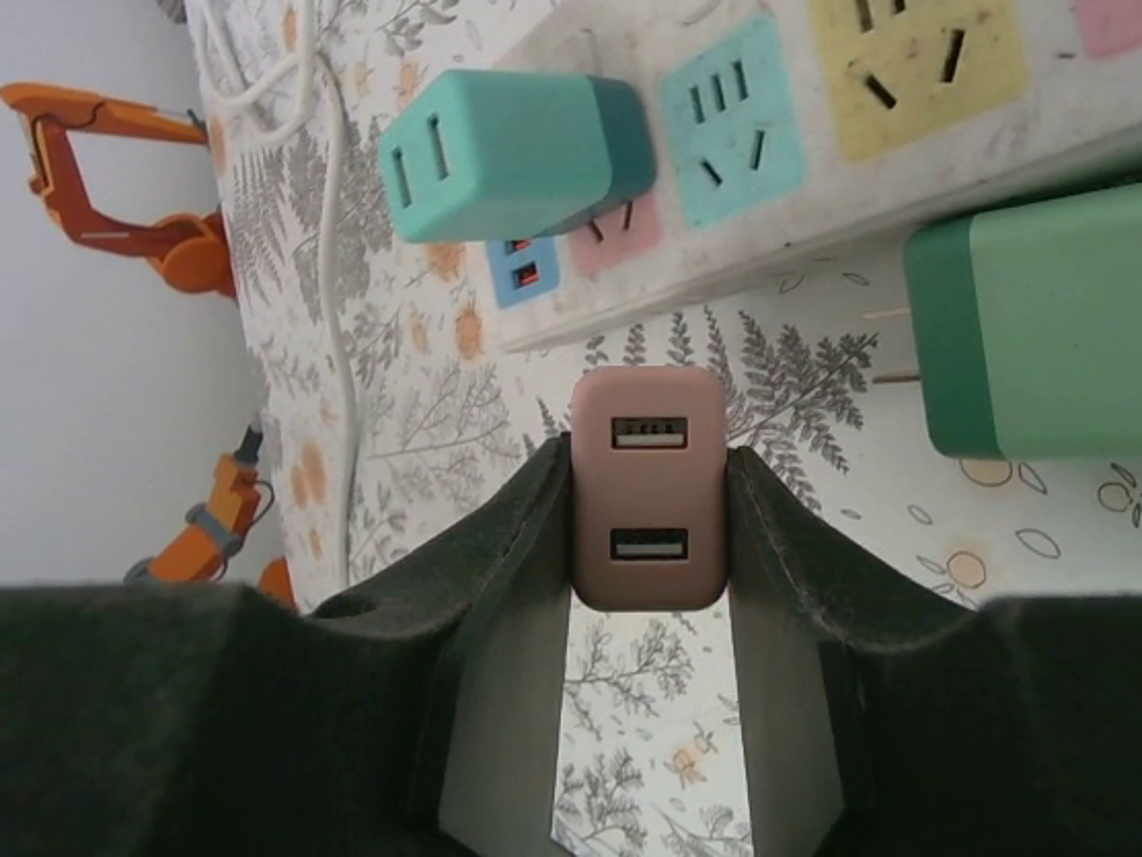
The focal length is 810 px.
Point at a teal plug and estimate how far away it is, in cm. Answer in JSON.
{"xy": [514, 159], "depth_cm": 15.5}
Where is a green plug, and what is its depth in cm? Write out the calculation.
Location: (1091, 313)
Endpoints: (1068, 196), (1100, 457)
Size in pixels = sqrt((1100 - 1068)**2 + (457 - 196)**2) = 263 px
Physical size ~ 3.9 cm
Depth = focal length * physical size / size in pixels = 810 * 3.9 / 263 = 12.0 cm
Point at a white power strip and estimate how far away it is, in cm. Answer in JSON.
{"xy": [637, 25], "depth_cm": 17.5}
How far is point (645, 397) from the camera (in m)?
0.128
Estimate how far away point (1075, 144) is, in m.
0.113
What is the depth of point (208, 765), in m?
0.031
